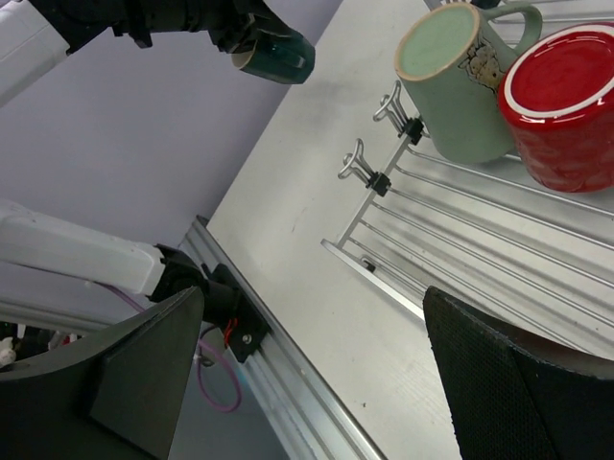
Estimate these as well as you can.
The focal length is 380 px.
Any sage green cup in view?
yes

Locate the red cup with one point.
(561, 96)

